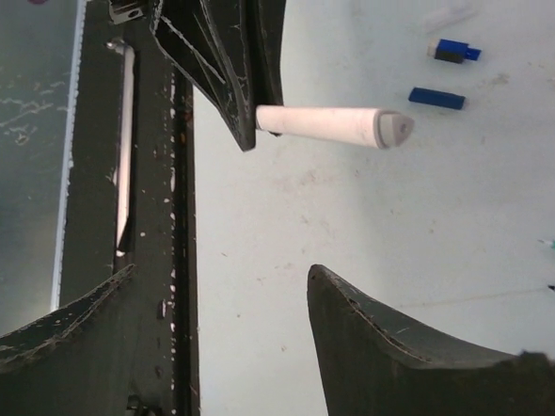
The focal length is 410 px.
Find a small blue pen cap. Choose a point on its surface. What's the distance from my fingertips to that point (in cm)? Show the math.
Where the fingertips would meet: pixel (224, 275), depth ≈ 14.9 cm
Small blue pen cap: pixel (443, 99), depth ≈ 32.6 cm
Ahead = object depth − fingertip depth = 32.6 − 14.9 = 17.7 cm
Right of the fingertips ≈ 17.7 cm
Down from the fingertips ≈ -12.1 cm
Total distance = √(ahead² + right² + down²) = √(17.7² + 17.7² + (-12.1)²) = 27.8 cm
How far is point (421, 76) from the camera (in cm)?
34.6
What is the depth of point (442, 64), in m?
0.343
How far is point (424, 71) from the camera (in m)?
0.347
